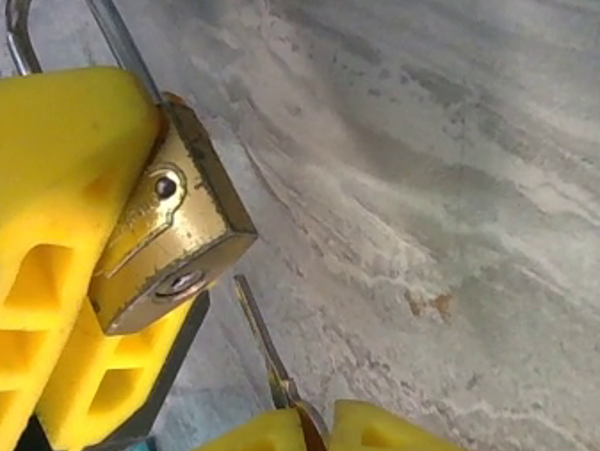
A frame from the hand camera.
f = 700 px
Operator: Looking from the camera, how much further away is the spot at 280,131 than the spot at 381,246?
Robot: Approximately 0.027 m
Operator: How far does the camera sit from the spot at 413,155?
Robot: Approximately 0.105 m
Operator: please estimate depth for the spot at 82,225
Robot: Approximately 0.103 m
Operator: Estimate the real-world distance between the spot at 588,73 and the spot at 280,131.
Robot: Approximately 0.079 m
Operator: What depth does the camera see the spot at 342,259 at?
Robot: Approximately 0.130 m
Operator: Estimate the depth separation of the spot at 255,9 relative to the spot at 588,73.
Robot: Approximately 0.071 m
